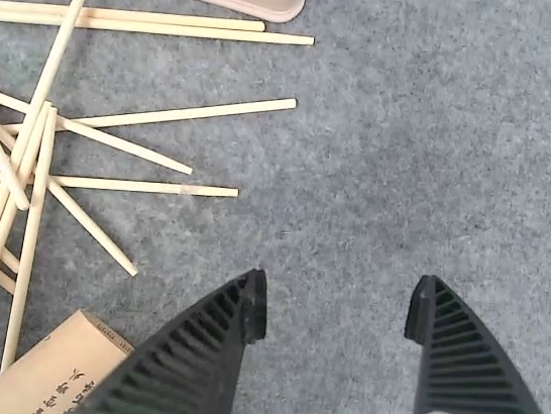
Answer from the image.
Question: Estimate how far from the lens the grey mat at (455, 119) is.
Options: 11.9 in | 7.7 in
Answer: 11.9 in

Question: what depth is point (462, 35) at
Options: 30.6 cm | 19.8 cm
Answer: 30.6 cm

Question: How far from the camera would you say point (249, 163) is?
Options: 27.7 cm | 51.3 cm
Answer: 27.7 cm

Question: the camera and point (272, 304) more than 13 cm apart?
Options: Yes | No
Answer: Yes

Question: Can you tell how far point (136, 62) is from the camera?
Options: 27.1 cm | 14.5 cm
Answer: 27.1 cm

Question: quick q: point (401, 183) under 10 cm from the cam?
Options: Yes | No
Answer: No

